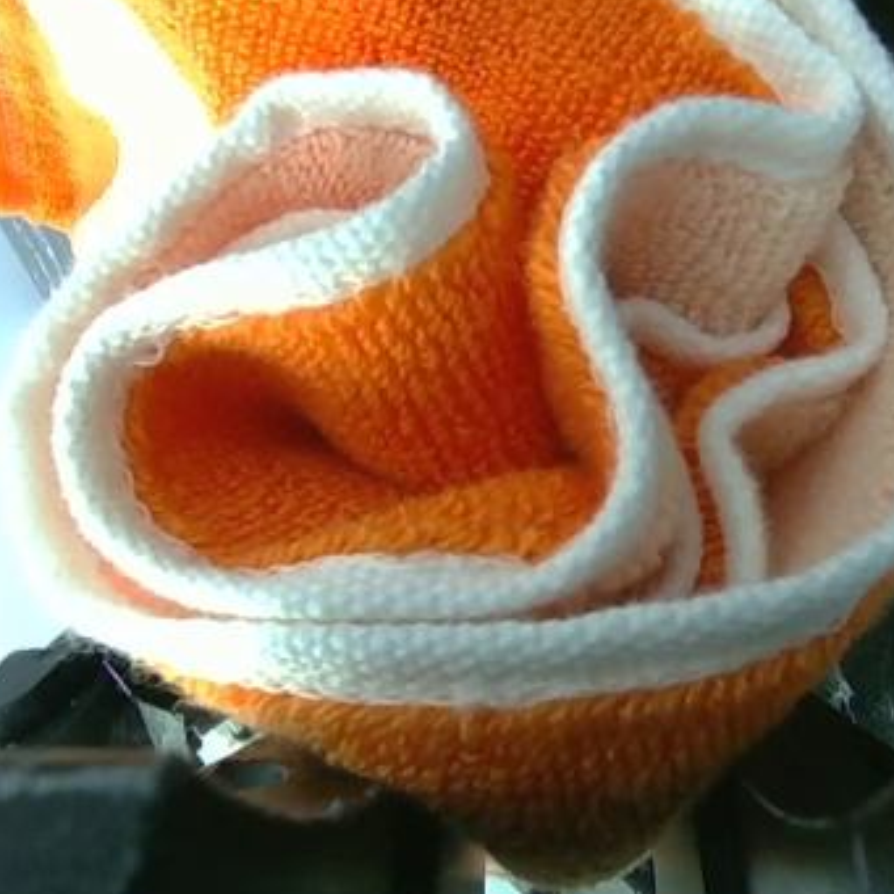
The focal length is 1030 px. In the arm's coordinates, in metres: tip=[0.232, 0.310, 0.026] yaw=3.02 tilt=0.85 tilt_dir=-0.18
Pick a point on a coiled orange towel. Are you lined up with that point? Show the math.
Coiled orange towel: at (496, 397)
Spot straight below the gripper: (659, 511)
Offset right in the image: about 0.022 m (measured parallel to the ground, though from here the point appears left of the landing spot)
Offset up in the image: about 0.069 m
Image right, in the arm's axes = (cos(yaw), sin(yaw)) = (cos(3.02), sin(3.02)) = (-0.993, 0.121)
Image up, in the arm's axes = (-sin(yaw), cos(yaw)) = (-0.121, -0.993)
Move = offset right * image right + offset up * image up = 0.022 * (-0.993, 0.121) + 0.069 * (-0.121, -0.993) = (-0.030, -0.066) m
Target = tip + move = (0.232, 0.310) + (-0.030, -0.066) = (0.202, 0.244) m
Distance to move = sqrt((-0.030)^2 + (-0.066)^2) = 0.072 m
Lined up (within 0.02 m)? 0.072 >= 0.02, so no
